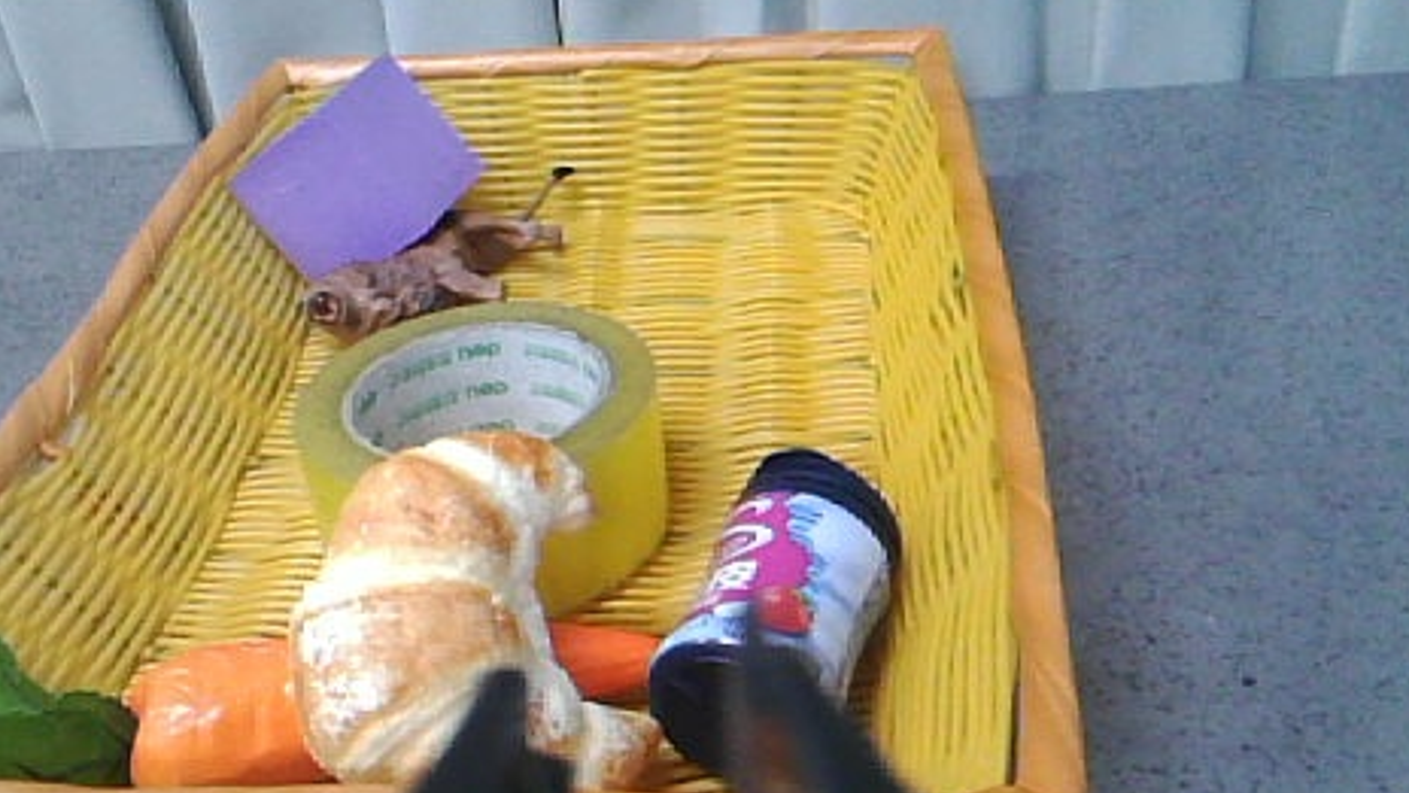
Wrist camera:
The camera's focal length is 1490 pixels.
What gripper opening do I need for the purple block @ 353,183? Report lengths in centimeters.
Somewhere near 8.0cm.
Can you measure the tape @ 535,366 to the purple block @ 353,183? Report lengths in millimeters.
~116mm
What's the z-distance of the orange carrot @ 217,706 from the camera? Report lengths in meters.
0.354m from the camera.
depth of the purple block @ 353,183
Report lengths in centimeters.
55.2cm from the camera.
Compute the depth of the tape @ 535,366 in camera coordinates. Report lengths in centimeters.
I'd say 48.9cm.
